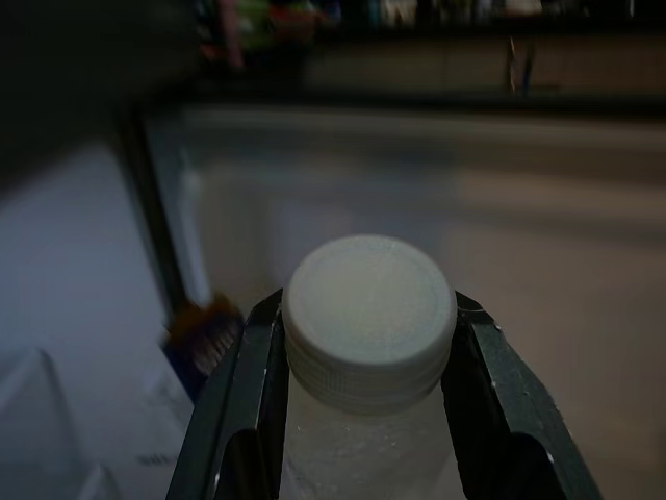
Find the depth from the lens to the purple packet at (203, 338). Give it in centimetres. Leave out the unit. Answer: 19.9
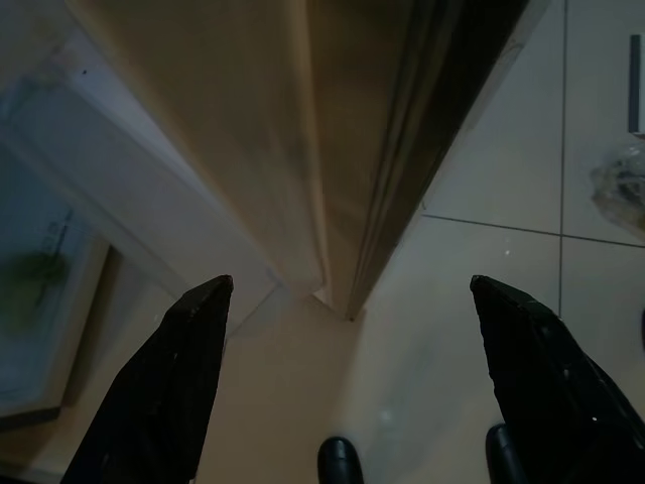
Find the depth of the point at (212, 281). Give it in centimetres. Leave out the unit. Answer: 11.0
